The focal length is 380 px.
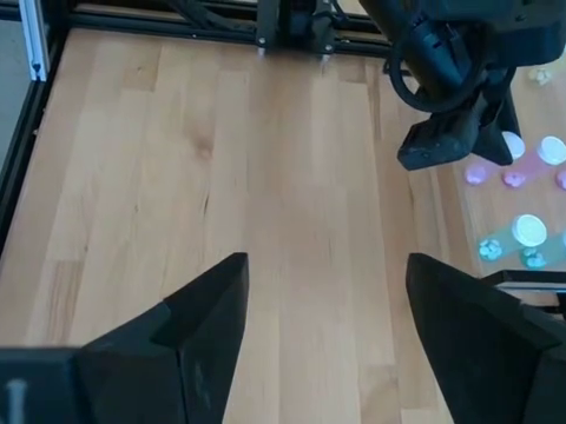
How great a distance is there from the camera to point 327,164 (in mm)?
555

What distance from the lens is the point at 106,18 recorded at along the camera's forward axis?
59.5cm

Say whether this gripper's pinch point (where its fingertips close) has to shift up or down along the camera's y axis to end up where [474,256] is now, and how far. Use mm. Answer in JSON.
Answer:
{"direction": "down", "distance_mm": 26}

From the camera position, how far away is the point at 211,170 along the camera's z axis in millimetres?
531

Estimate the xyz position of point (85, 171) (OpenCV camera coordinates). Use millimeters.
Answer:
(-263, -54, 510)

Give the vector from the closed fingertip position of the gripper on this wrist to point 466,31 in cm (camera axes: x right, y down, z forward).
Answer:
(12.3, -15.1, 16.7)

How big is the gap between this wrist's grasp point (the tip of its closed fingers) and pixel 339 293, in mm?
391

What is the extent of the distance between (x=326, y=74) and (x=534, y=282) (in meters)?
0.436

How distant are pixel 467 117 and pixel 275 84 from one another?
0.382 metres

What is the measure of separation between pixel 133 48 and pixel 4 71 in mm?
1266

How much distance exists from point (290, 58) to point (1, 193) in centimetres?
45.6

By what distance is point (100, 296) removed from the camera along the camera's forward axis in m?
0.453

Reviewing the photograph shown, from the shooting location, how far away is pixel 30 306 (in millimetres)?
440

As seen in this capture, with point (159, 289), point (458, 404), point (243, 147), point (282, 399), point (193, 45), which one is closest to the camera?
point (458, 404)

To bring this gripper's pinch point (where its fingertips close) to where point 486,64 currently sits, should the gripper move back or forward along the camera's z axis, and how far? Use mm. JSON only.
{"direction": "forward", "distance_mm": 174}

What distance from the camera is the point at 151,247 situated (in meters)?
0.481

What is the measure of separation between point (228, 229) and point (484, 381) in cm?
44.4

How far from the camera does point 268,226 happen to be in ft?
1.668

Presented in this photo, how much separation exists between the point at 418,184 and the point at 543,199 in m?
0.181

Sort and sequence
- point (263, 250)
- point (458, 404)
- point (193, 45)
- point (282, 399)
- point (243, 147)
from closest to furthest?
point (458, 404) < point (282, 399) < point (263, 250) < point (243, 147) < point (193, 45)

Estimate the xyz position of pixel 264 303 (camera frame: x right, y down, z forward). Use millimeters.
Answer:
(-22, 112, 471)

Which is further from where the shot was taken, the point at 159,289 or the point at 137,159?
the point at 137,159

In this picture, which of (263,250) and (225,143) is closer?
(263,250)

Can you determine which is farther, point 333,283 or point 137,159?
point 137,159

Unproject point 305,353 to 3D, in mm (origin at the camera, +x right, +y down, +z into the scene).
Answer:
(28, 169, 453)

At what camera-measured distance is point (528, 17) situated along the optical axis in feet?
0.816

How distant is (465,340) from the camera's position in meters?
0.077
